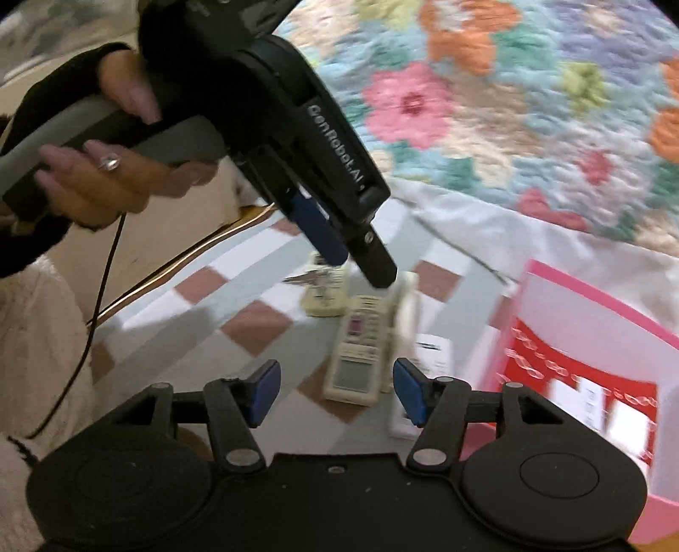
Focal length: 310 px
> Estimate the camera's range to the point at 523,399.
7.7 centimeters
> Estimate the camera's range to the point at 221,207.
54.1 centimeters
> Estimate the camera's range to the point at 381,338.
33.4 centimeters
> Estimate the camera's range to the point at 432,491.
4.8 centimeters
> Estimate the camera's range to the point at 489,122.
34.9 centimeters
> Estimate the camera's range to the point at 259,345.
34.8 centimeters
